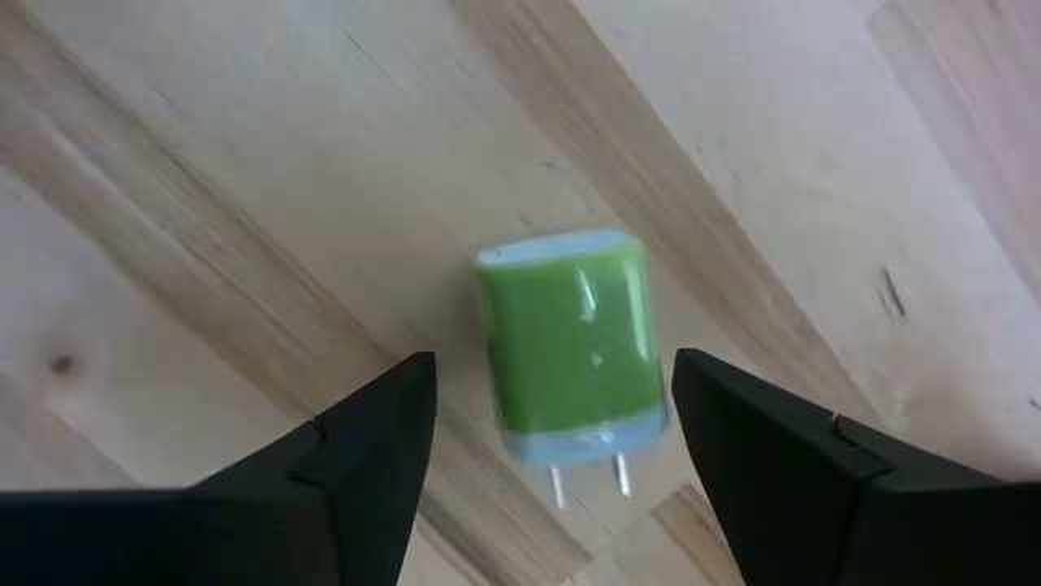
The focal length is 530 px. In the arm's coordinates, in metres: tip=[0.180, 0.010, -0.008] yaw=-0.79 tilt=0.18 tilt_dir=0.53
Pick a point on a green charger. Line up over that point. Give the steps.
Green charger: pixel (565, 306)
Spot straight below the gripper: (569, 380)
Gap right in the image: about -0.005 m
Gap up in the image: about 0.020 m
Image right, in the arm's axes = (cos(yaw), sin(yaw)) = (cos(-0.79), sin(-0.79)) = (0.704, -0.710)
Image up, in the arm's axes = (-sin(yaw), cos(yaw)) = (0.710, 0.704)
Move = gap right * image right + gap up * image up = -0.005 * (0.704, -0.710) + 0.020 * (0.710, 0.704) = (0.011, 0.018) m
Target = tip + move = (0.180, 0.010) + (0.011, 0.018) = (0.191, 0.028) m
Length of the move = sqrt(0.011^2 + 0.018^2) = 0.021 m
Lined up to begin with (within 0.02 m)? 0.021 >= 0.02, so no
